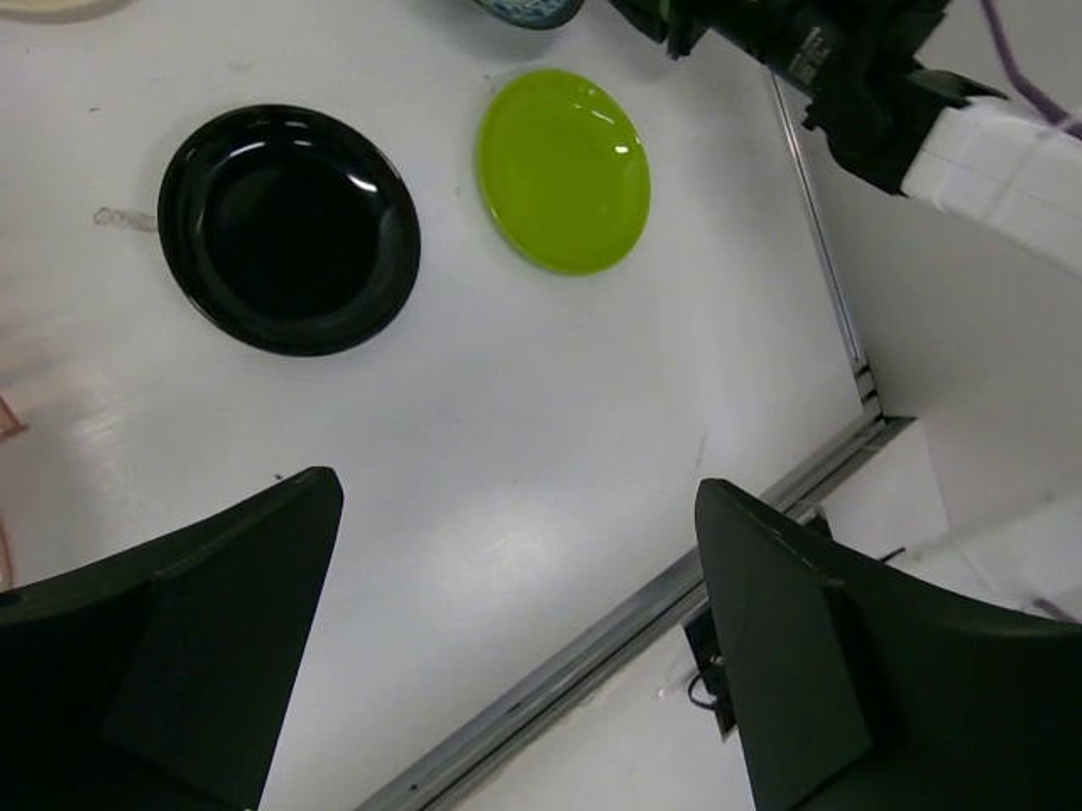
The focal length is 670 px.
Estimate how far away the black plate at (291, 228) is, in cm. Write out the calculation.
Actual size ~ 14.8 cm
Edge pixels: (206, 313), (375, 145)
Apparent size = sqrt((375 - 206)**2 + (313 - 145)**2) = 238 px
Distance = focal length * actual size / apparent size = 670 * 14.8 / 238 = 41.7 cm
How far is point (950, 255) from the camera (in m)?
0.627
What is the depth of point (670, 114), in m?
0.564
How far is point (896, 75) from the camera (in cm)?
36.8
